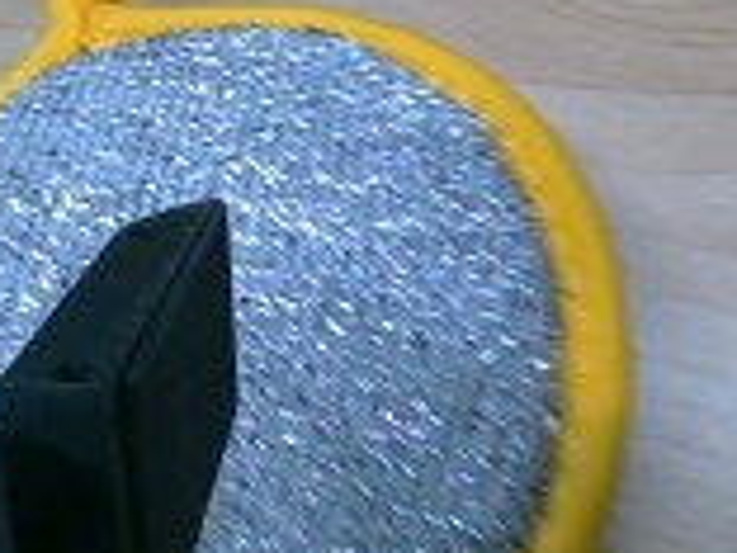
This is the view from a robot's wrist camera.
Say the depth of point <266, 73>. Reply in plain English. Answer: I'd say 150 mm.
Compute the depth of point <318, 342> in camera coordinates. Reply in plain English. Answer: Roughly 131 mm from the viewpoint.
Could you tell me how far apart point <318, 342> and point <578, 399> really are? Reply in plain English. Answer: 33 mm
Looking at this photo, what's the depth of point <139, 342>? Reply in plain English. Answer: It's roughly 76 mm from the lens.
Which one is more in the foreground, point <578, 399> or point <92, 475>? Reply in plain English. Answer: Point <92, 475> sits closer.
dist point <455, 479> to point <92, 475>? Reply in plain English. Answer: Somewhere around 59 mm.
